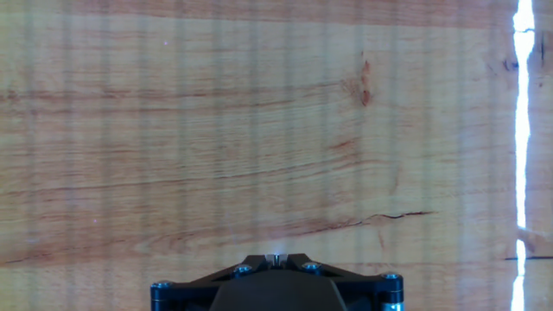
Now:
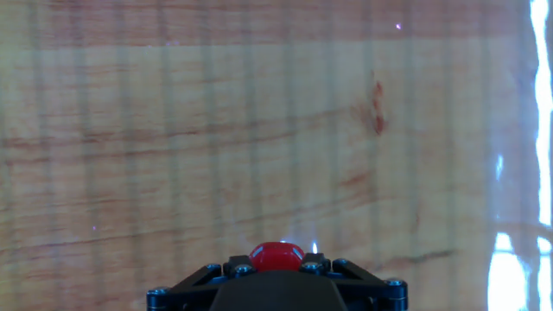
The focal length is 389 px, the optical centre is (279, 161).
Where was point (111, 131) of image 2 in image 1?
[129, 89]
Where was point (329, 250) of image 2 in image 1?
[318, 206]
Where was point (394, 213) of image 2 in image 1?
[376, 177]
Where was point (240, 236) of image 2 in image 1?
[238, 190]
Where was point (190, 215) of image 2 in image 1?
[194, 169]
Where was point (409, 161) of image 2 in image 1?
[391, 131]
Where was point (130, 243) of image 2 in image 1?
[139, 191]
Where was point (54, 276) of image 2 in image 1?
[66, 218]
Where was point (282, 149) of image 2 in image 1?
[279, 114]
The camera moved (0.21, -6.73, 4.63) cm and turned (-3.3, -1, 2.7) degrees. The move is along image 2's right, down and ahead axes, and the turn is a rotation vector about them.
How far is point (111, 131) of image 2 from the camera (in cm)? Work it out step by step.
Same point in image 1: (129, 89)
Lens distortion: small
With the camera's turn undone = (129, 89) rotated by (3.3, 1, -2.7) degrees = (131, 73)
Shift in y = 73 - 131 = -58 px
Pixels from centre = 73 - 161 = -88 px
Depth = (focal length · move down - pixels from centre · move ahead) / shift = (389 · (-6.73) - (-88) · 4.63) / (-58) = (-2617.97 - (-407.44)) / (-58) = -2210.53 / (-58) = 38.1 cm
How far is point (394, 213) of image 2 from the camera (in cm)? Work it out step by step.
Same point in image 1: (376, 177)
Lens distortion: small
With the camera's turn undone = (376, 177) rotated by (3.3, 1, -2.7) degrees = (383, 150)
Shift in y = 150 - 213 = -63 px
Pixels from centre = 150 - 161 = -11 px
Depth = (focal length · move down - pixels from centre · move ahead) / shift = (389 · (-6.73) - (-11) · 4.63) / (-63) = (-2617.97 - (-50.93)) / (-63) = -2567.04 / (-63) = 40.7 cm
